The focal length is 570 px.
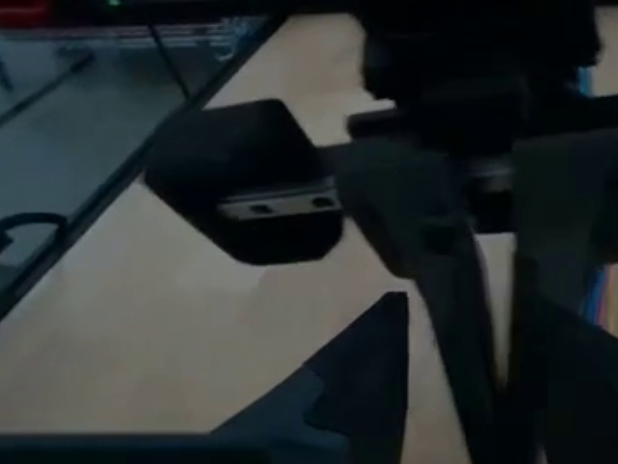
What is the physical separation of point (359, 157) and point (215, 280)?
0.16 m

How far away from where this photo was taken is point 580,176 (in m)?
0.12

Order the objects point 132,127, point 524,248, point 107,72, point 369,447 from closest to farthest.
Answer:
point 369,447
point 524,248
point 132,127
point 107,72

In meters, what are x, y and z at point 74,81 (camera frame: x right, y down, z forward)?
(-0.997, -0.654, 2.680)

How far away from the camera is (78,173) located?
203.1cm

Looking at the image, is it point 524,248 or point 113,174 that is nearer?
point 524,248

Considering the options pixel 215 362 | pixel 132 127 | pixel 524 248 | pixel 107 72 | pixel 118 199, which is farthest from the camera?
pixel 107 72

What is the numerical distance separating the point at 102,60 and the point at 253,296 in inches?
112.07

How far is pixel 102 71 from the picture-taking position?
2.74 metres

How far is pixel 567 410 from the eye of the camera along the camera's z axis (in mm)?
77

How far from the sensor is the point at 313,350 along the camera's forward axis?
243 millimetres

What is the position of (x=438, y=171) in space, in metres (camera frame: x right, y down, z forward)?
(0.031, -0.014, 0.133)

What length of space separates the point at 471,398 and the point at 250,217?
3.66 inches

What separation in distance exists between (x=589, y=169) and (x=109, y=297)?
0.24 meters

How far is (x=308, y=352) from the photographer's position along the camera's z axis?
24.3 cm

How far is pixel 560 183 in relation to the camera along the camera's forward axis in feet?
0.40

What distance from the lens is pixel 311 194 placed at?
0.17m

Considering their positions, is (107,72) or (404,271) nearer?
(404,271)

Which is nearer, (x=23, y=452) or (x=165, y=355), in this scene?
(x=23, y=452)

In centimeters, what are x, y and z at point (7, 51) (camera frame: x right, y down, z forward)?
(-137.1, -83.7, 290.9)

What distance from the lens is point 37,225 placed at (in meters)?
0.34

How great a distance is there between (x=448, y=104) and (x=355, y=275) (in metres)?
0.14

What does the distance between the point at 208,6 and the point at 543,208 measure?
0.54 meters
